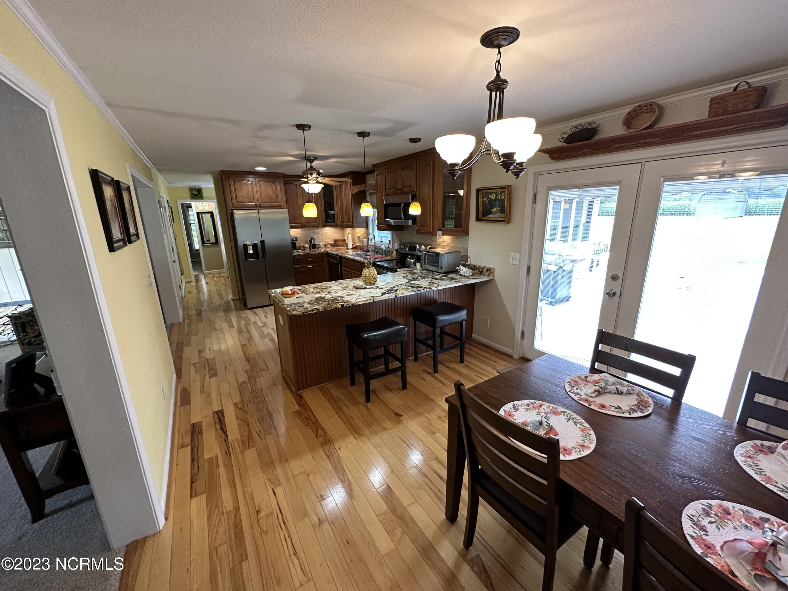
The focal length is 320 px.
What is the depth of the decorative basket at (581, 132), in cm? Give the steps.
Edges: (558, 138), (598, 129)
Actual span: about 35.3 cm
Span in pixels = sqrt((598 - 558)^2 + (138 - 129)^2) = 41 px
Distance = focal length * actual span / span in pixels = 320 * 35.3 / 41 = 275.5 cm
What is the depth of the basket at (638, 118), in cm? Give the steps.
Edges: (621, 123), (660, 110)
Actual span: about 30.3 cm
Span in pixels = sqrt((660 - 621)^2 + (123 - 110)^2) = 41 px
Distance = focal length * actual span / span in pixels = 320 * 30.3 / 41 = 236.5 cm
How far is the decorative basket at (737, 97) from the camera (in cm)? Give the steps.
Edges: (709, 104), (767, 91)
Actual span: about 36.2 cm
Span in pixels = sqrt((767 - 709)^2 + (104 - 91)^2) = 59 px
Distance = focal length * actual span / span in pixels = 320 * 36.2 / 59 = 196.3 cm
